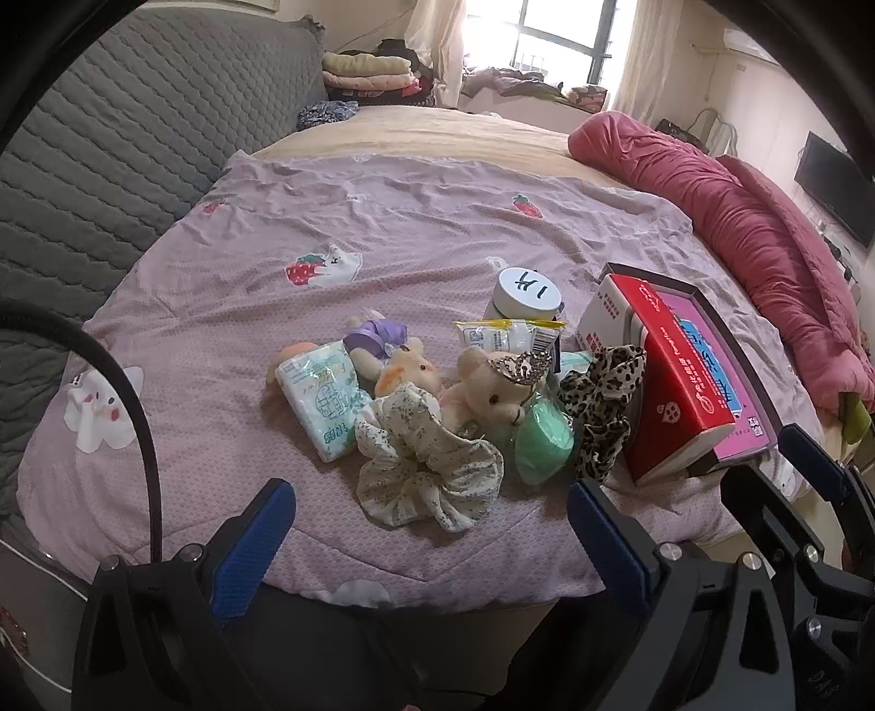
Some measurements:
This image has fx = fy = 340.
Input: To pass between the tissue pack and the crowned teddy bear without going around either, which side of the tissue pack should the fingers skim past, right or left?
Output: Right
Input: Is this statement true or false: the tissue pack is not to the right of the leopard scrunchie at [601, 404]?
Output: True
